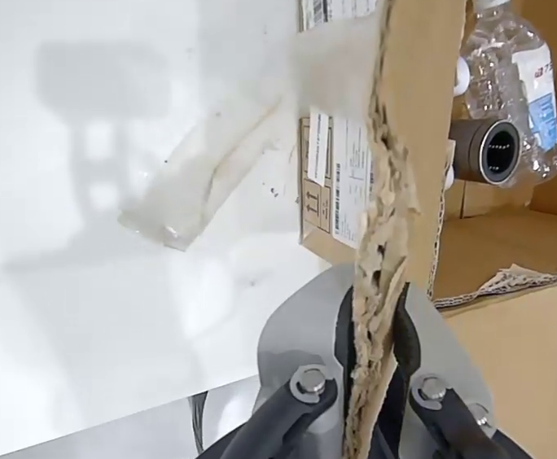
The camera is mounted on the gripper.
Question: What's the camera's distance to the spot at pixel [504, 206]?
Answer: Close to 38.2 cm.

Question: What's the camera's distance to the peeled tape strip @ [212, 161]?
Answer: Close to 29.8 cm.

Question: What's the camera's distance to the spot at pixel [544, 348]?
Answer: Close to 22.4 cm.

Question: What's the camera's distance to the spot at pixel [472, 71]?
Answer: Close to 31.6 cm.

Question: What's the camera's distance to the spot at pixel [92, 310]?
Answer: Close to 28.8 cm.

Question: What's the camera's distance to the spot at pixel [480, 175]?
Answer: Close to 29.5 cm.

